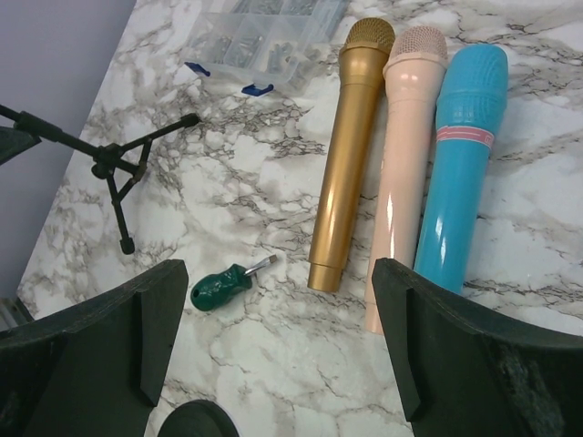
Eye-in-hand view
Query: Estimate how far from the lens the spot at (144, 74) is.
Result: 58.7 cm
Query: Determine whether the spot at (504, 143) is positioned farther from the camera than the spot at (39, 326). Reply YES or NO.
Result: YES
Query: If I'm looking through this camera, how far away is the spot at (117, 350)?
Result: 9.0 cm
